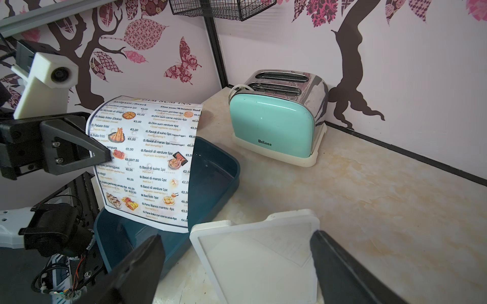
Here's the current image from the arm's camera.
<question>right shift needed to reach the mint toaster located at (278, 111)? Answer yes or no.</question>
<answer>Yes</answer>
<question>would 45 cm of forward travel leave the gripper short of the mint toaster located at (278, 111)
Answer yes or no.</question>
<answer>No</answer>
